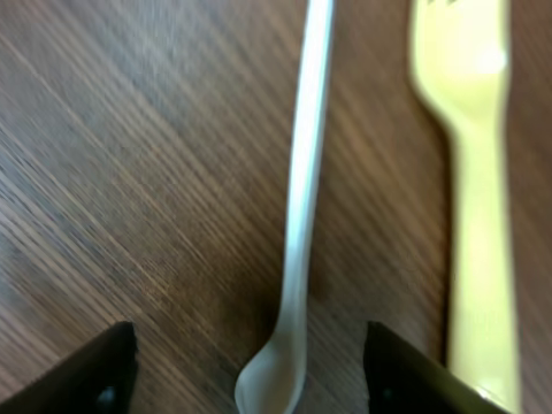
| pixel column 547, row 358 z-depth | 12.7 centimeters |
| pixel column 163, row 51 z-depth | 9.8 centimeters |
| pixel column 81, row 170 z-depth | 9.9 centimeters |
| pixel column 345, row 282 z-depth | 11.4 centimeters |
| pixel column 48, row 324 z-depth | 10.3 centimeters |
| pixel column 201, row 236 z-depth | 10.6 centimeters |
